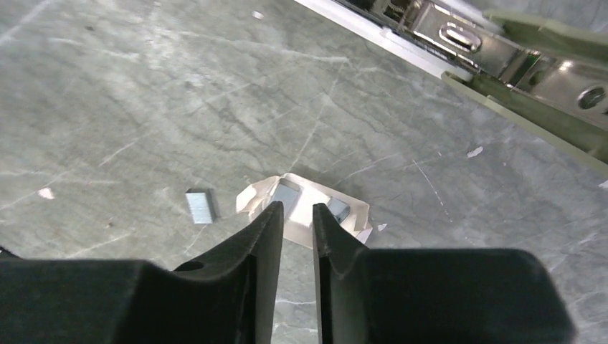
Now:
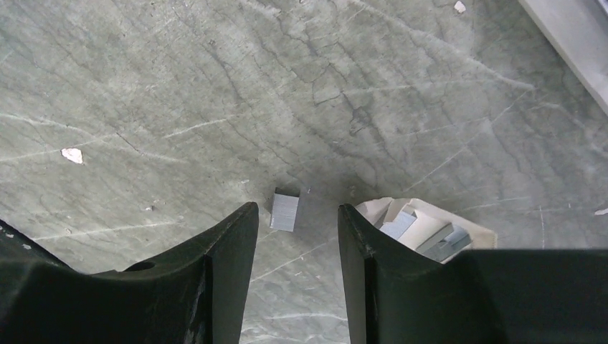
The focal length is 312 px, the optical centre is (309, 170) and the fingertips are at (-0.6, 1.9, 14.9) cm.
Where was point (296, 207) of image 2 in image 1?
[207, 202]
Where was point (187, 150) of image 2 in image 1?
[117, 172]
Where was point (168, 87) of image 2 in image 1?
[89, 127]
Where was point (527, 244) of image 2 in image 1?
[423, 199]
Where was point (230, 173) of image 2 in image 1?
[153, 184]
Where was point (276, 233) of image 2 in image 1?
[207, 229]
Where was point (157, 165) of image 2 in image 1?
[102, 188]
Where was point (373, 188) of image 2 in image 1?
[263, 174]
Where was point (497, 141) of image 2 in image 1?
[342, 110]
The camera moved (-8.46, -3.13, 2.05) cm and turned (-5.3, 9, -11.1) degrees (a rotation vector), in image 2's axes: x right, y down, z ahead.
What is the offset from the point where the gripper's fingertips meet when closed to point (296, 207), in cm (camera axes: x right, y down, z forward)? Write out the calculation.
In image 1: (207, 202)
Lens distortion: small
With the camera's turn undone = (207, 202) rotated by (5.3, -9, 11.1) degrees = (148, 148)
Shift in x = 148 - 296 = -148 px
Pixels from centre = 148 - 309 = -161 px
Depth = (focal length * move right - pixels from centre * move ahead) / shift = (312 * (-8.46) - (-161) * 2.05) / (-148) = (-2639.52 - (-330.05)) / (-148) = -2309.47 / (-148) = 15.6 cm
Right of the camera = (x - centre x) * depth / focal length = (296 - 309) * 15.6 / 312 = -0.6 cm
Down from the camera = (y - centre y) * depth / focal length = (207 - 170) * 15.6 / 312 = 1.8 cm
From the fingertips = (right, down, depth) - fingertips = (-0.6, 1.8, 15.6) - (-0.6, 1.9, 14.9) = (0.0, -0.1, 0.7) cm
Would closing now pinch that exact spot? yes
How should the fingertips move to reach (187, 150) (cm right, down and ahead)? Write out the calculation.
In image 1: (117, 172)
Lens distortion: small
With the camera's turn undone = (117, 172) rotated by (5.3, -9, 11.1) degrees = (46, 95)
Shift in x = 46 - 187 = -141 px
Pixels from centre = 46 - 309 = -263 px
Depth = (focal length * move right - pixels from centre * move ahead) / shift = (312 * (-8.46) - (-263) * 2.05) / (-141) = (-2639.52 - (-539.15)) / (-141) = -2100.37 / (-141) = 14.9 cm
Right of the camera = (x - centre x) * depth / focal length = (187 - 309) * 14.9 / 312 = -5.8 cm
Down from the camera = (y - centre y) * depth / focal length = (150 - 170) * 14.9 / 312 = -1.0 cm
From the fingertips = (right, down, depth) - fingertips = (-5.8, -1.0, 14.9) - (-0.6, 1.9, 14.9) = (-5.2, -2.9, 0.0) cm
Would closing now pinch that exact spot? no
